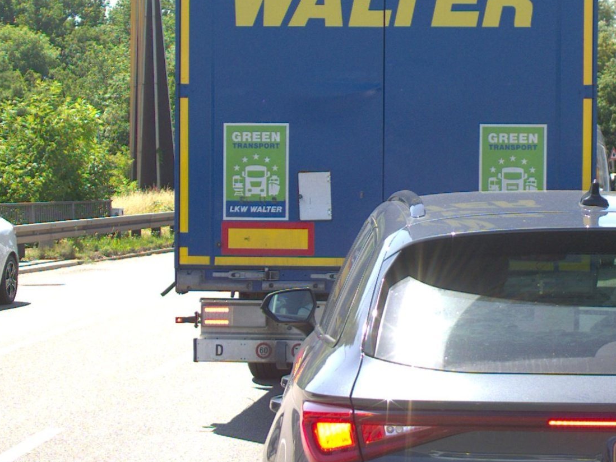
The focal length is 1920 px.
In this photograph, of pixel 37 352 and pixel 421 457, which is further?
pixel 37 352

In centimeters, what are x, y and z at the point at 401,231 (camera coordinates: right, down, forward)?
(25, 0, 523)

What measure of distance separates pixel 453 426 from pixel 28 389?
9.98m

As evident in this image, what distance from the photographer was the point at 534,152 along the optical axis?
11.4 metres

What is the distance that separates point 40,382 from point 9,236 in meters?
8.83

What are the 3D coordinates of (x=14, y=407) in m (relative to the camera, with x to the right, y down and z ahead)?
(-1.96, 1.17, 12.86)

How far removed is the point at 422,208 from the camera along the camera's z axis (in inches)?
221

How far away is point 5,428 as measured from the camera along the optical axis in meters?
11.7

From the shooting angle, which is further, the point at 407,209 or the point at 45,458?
the point at 45,458

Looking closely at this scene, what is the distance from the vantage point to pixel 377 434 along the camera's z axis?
4.30m

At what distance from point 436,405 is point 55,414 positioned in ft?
27.4

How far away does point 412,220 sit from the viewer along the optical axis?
5431mm

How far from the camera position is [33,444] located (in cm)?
1096

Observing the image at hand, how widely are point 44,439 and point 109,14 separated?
2575 mm

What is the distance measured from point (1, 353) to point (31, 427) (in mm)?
5073

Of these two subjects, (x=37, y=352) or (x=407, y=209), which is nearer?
(x=407, y=209)

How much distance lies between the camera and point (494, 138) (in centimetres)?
1140

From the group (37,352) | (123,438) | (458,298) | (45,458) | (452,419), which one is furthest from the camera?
(37,352)

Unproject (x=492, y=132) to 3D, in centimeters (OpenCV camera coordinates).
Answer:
(110, -58, 1140)

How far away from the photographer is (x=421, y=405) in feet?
14.0

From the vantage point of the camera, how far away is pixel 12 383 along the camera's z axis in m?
14.4

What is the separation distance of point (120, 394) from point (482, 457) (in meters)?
9.47

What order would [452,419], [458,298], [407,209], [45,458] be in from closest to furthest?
[452,419] → [458,298] → [407,209] → [45,458]
